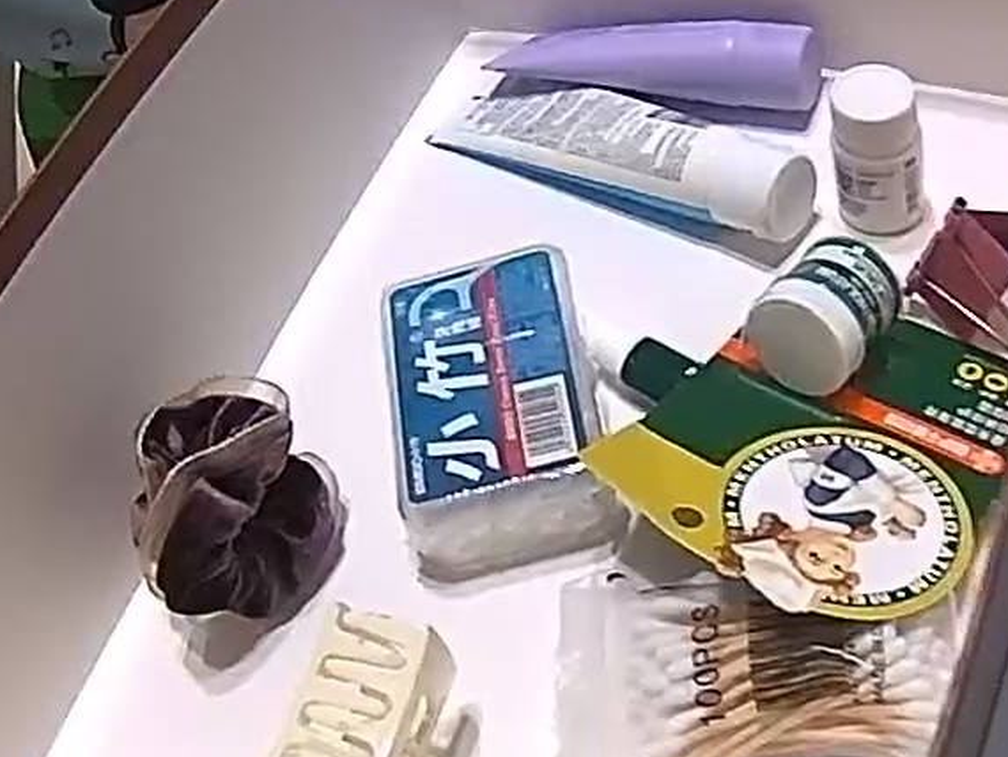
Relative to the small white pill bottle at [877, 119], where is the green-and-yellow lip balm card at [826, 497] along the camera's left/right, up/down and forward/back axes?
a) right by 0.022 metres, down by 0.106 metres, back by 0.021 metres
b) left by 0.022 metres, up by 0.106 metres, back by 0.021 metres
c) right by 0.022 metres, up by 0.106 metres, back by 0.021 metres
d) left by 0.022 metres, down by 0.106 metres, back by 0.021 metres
d)
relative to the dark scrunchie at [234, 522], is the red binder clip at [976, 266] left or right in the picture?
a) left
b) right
b)
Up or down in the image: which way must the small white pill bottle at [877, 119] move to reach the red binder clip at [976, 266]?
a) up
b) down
b)
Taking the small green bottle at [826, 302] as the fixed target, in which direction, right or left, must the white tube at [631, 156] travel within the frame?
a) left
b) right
b)
